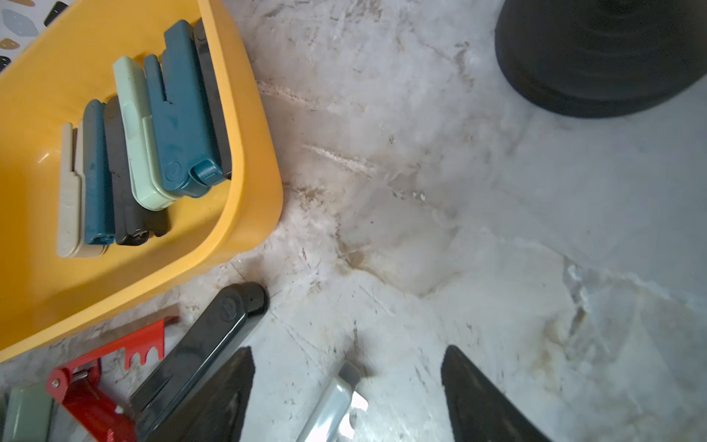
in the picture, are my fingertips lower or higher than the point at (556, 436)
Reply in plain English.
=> In the picture, the fingertips appear higher than the point at (556, 436).
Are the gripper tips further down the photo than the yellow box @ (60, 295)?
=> Yes.
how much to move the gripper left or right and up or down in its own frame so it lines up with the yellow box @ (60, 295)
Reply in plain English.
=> It's 32.4cm left and 10.6cm down in the gripper's frame.
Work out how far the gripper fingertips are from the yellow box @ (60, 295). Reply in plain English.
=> approx 37.1cm
